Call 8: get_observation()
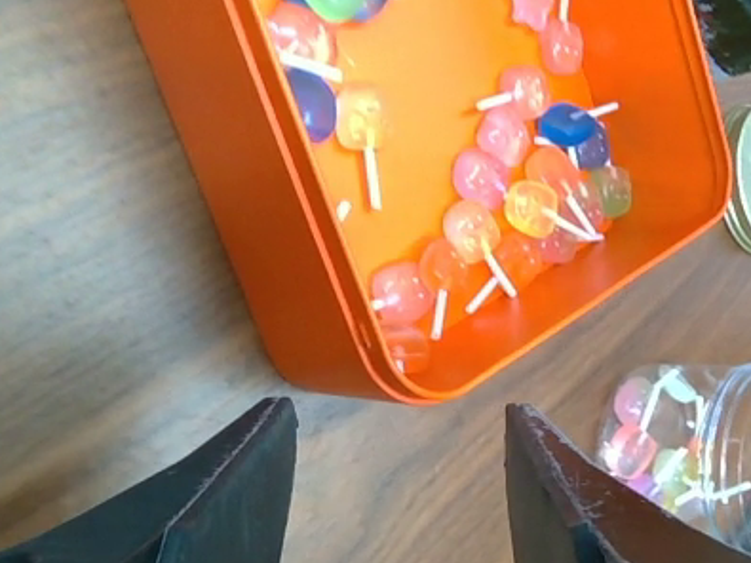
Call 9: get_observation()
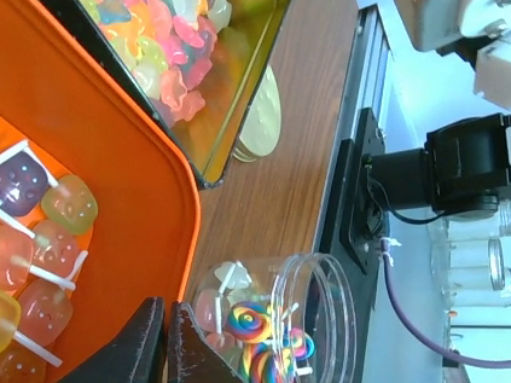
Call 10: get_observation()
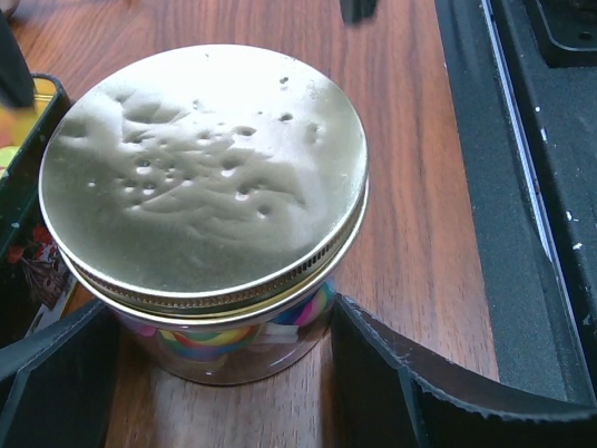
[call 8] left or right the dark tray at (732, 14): right
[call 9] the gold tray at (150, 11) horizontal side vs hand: left
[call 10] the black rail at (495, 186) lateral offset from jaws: right: 0.119 m
